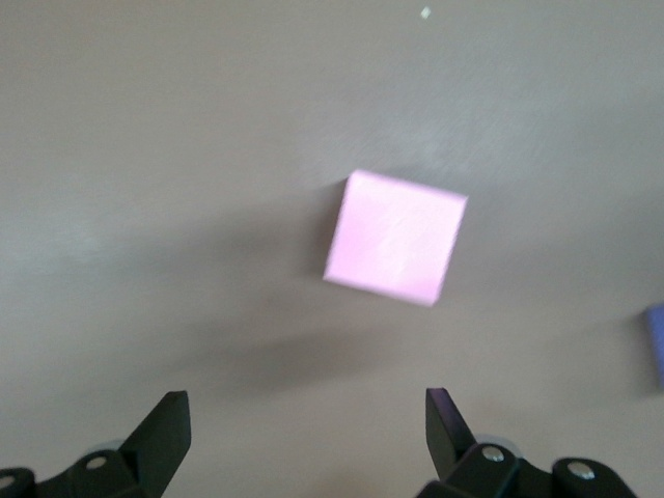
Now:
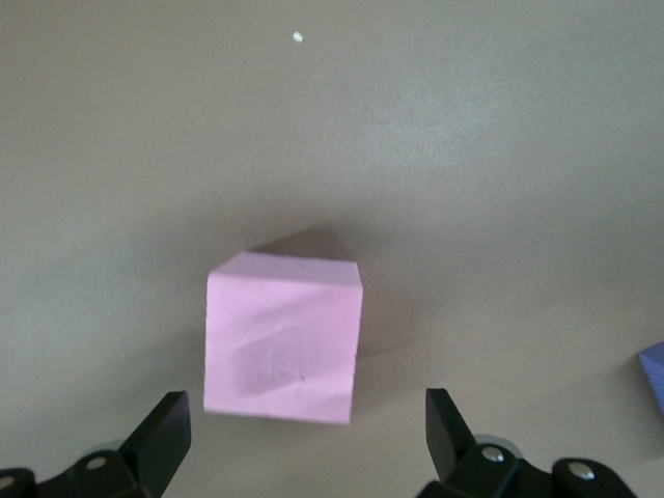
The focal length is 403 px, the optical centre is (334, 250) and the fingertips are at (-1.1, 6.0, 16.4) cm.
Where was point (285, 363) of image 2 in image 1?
[396, 249]
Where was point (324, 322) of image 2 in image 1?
[430, 223]
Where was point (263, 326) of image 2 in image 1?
[384, 217]
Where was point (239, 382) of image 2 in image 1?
[358, 258]
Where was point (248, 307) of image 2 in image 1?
[376, 202]
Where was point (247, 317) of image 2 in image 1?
[374, 210]
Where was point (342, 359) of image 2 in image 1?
[439, 253]
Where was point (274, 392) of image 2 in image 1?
[382, 270]
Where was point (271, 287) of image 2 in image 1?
[395, 191]
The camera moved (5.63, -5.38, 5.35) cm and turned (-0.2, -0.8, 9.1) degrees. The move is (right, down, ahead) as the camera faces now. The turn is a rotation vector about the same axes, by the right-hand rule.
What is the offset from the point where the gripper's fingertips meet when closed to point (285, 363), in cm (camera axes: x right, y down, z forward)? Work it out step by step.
Same point in image 1: (396, 249)
Lens distortion: small
With the camera's turn undone = (396, 249) rotated by (0.2, 0.8, -9.1) degrees = (401, 237)
Disparity in y = 237 - 363 = -126 px
Pixels from centre = 237 - 250 = -13 px
Depth = (focal length × move down - pixels from centre × move ahead) / disparity = (403 × (-5.38) - (-13) × 5.35) / (-126) = (-2168.14 - (-69.55)) / (-126) = -2098.59 / (-126) = 16.7 cm
Right of the camera = (x - centre x) × depth / focal length = (285 - 334) × 16.7 / 403 = -2.0 cm
Down from the camera = (y - centre y) × depth / focal length = (363 - 250) × 16.7 / 403 = 4.7 cm
From the fingertips = (right, down, depth) - fingertips = (-2.0, 4.7, 16.7) - (-1.1, 6.0, 16.4) = (-0.9, -1.3, 0.3) cm
Between the fingers? maybe
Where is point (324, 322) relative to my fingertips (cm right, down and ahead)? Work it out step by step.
Same point in image 1: (430, 223)
Lens distortion: small
With the camera's turn undone = (430, 223) rotated by (0.2, 0.8, -9.1) degrees = (430, 206)
Disparity in y = 206 - 322 = -116 px
Pixels from centre = 206 - 250 = -44 px
Depth = (focal length × move down - pixels from centre × move ahead) / disparity = (403 × (-5.38) - (-44) × 5.35) / (-116) = (-2168.14 - (-235.4)) / (-116) = -1932.74 / (-116) = 16.7 cm
Right of the camera = (x - centre x) × depth / focal length = (324 - 334) × 16.7 / 403 = -0.4 cm
Down from the camera = (y - centre y) × depth / focal length = (322 - 250) × 16.7 / 403 = 3.0 cm
From the fingertips = (right, down, depth) - fingertips = (-0.4, 3.0, 16.7) - (-1.1, 6.0, 16.4) = (0.7, -3.0, 0.3) cm
Between the fingers? no
